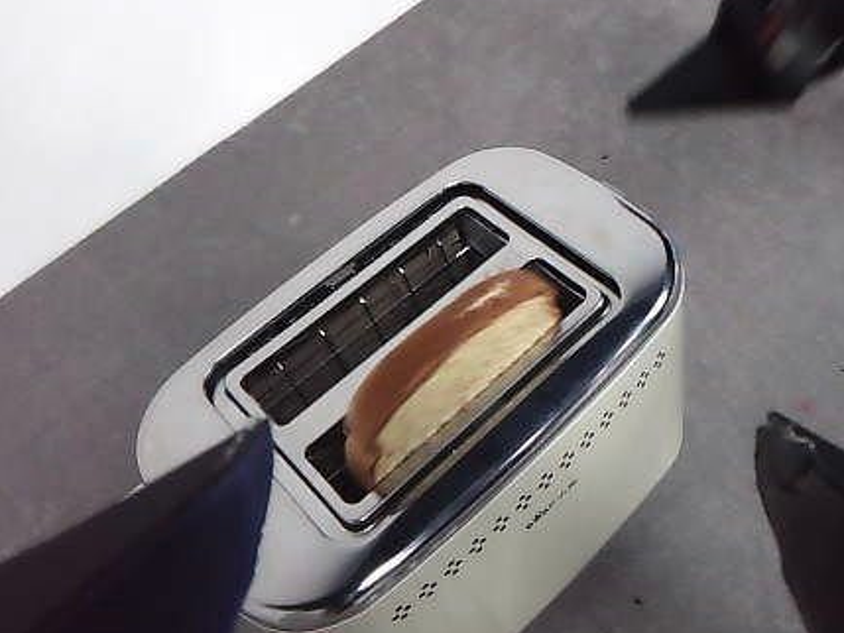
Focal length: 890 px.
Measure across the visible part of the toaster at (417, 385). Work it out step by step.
Real size ≈ 21.3 cm
Opposite edges: (308, 264), (581, 566)
Apparent size = √((581 − 308)² + (566 − 264)²) = 407 px
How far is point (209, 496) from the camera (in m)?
0.105
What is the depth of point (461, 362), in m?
0.355
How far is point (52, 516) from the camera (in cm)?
58.7
